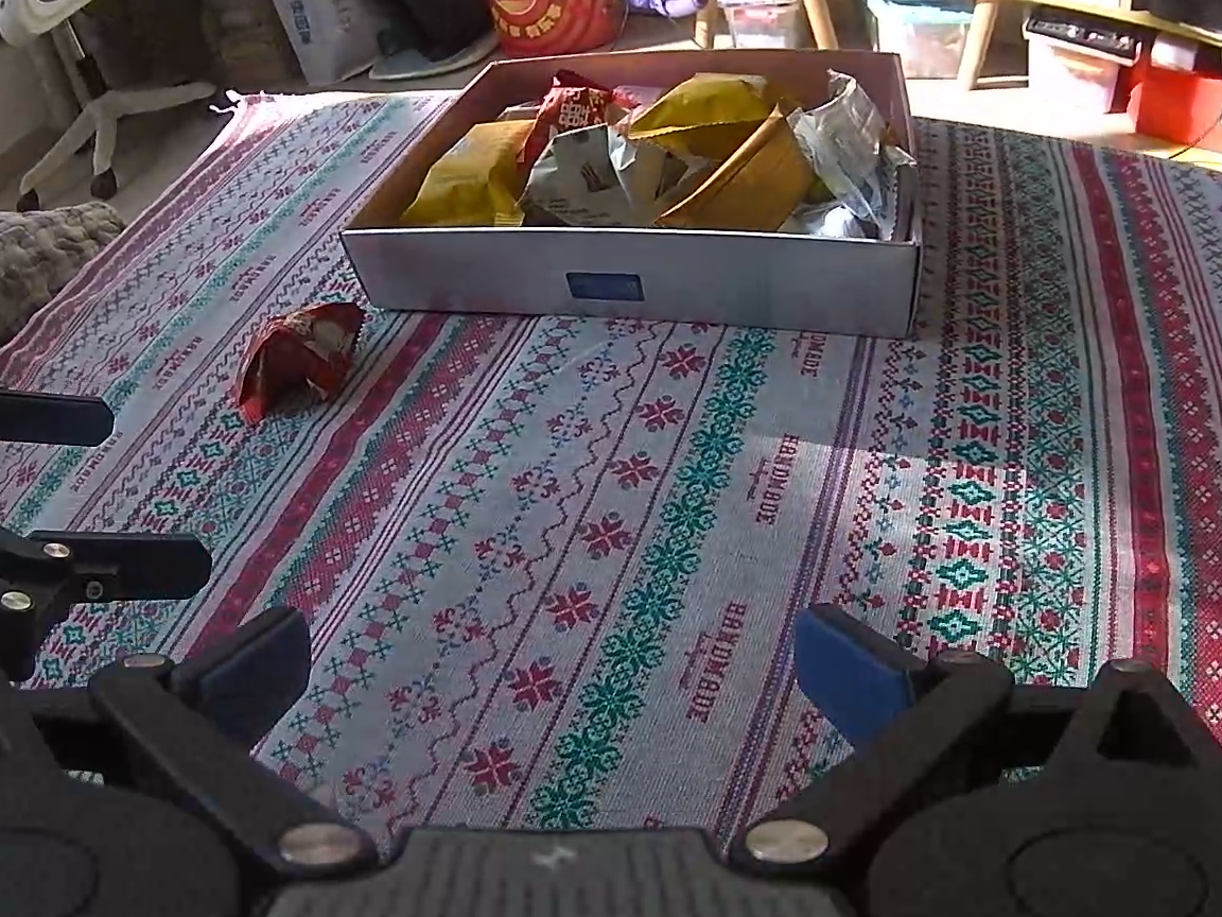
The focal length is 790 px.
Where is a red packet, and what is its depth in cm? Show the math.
Pixel: (307, 347)
Endpoints: (238, 378), (356, 340)
Apparent span = √((356 - 238)² + (378 - 340)²) = 124 px
True span ≈ 5.7 cm
Distance from the camera = focal length · true span / apparent span = 790 · 5.7 / 124 = 36.3 cm
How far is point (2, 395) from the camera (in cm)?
23.3
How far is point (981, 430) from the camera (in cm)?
25.5
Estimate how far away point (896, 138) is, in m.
0.34
